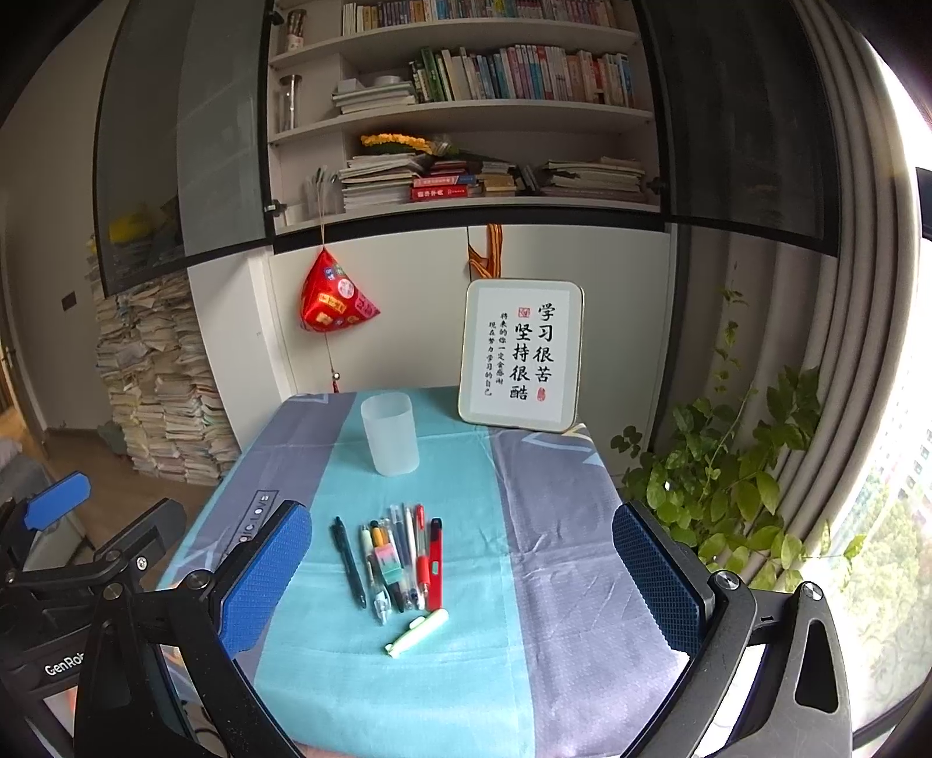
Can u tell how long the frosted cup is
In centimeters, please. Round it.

12 centimetres end to end.

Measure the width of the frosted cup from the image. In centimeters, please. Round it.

It measures about 7 centimetres.

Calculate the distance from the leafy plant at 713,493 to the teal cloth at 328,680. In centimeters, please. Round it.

Straight line: 67 centimetres.

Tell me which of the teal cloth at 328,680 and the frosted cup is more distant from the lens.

Farther: the frosted cup

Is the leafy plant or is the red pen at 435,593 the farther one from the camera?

Probably the leafy plant.

